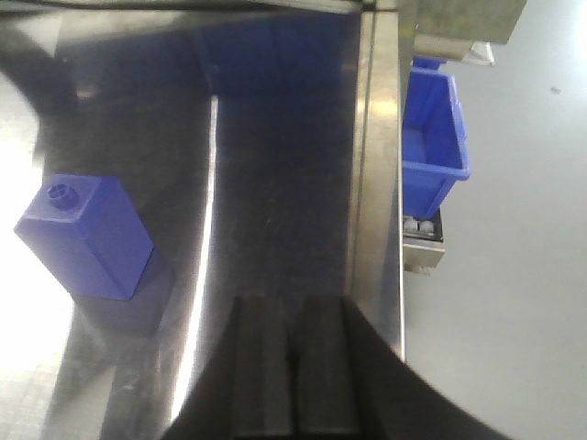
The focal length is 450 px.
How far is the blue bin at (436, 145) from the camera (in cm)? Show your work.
Actual span ≈ 31.0 cm
Edges: (436, 71), (436, 210)
Span in the image = 210 − 71 = 139 px
Depth = focal length × actual span / span in the image = 450 × 31.0 / 139 = 100.4 cm
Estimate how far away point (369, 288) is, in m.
0.28
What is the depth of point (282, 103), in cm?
40.6
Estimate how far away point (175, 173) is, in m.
0.35
